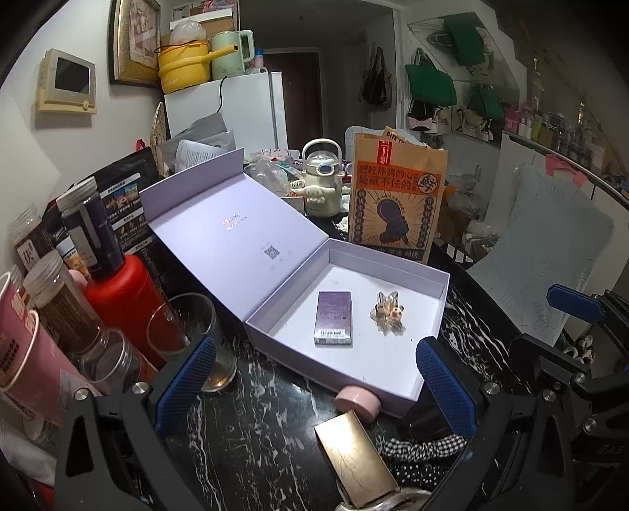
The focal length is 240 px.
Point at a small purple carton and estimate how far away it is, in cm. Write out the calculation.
Position in the image: (333, 325)
Edge pixels: (316, 318), (351, 318)
Size in pixels = 351 - 316 = 35 px
Physical size ≈ 5.0 cm
Depth = focal length * physical size / size in pixels = 240 * 5.0 / 35 = 34.3 cm
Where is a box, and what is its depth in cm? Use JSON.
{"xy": [256, 254], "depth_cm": 34.8}
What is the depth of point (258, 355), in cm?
31.1
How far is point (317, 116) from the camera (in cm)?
333.0
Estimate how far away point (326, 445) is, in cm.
18.3
